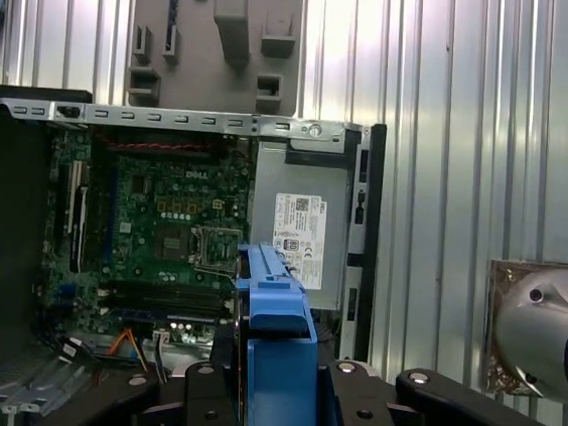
**More than 0.4 meters wide: is that true of the motherboard @ (148, 209)?
(A) Yes (B) No**
B

**From the camera, how far is the motherboard @ (148, 209)?
(A) 0.479 meters (B) 0.287 meters**
A

**Depth reading at the blue bracket @ (282, 342)?
(A) 0.266 meters (B) 0.124 meters**
B

**Let me check the distance from the blue bracket @ (282, 342) to the motherboard @ (148, 209).
(A) 1.271 meters (B) 0.378 meters (C) 0.693 meters**
B

